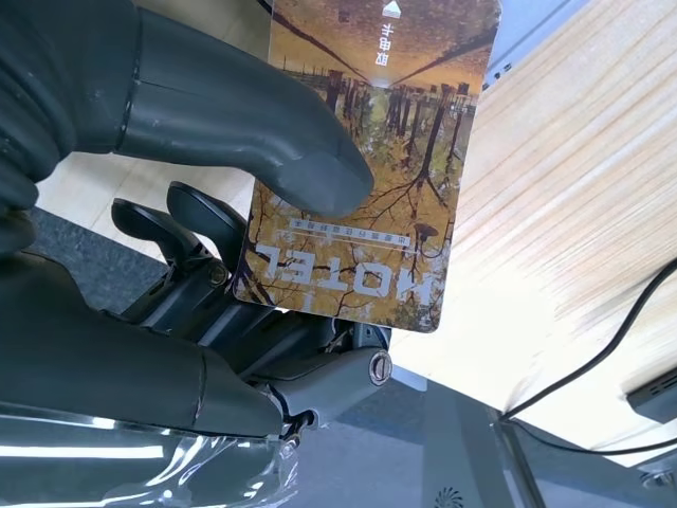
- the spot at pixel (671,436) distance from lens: 344 mm
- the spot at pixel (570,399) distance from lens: 295 mm
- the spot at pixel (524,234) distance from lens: 195 mm
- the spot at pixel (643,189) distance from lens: 185 mm
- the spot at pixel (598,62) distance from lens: 148 mm
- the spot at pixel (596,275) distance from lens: 218 mm
